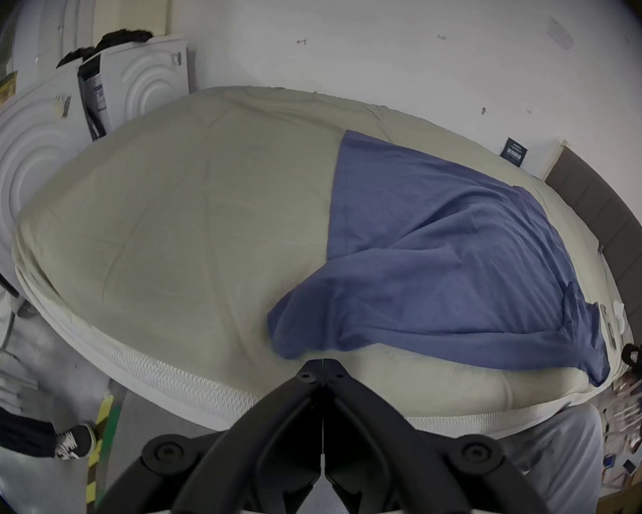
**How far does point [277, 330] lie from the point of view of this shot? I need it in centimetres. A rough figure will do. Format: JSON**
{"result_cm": 16}

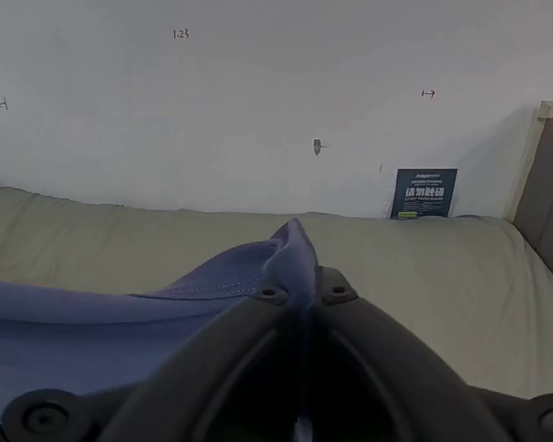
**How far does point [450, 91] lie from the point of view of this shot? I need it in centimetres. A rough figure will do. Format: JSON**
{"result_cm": 80}

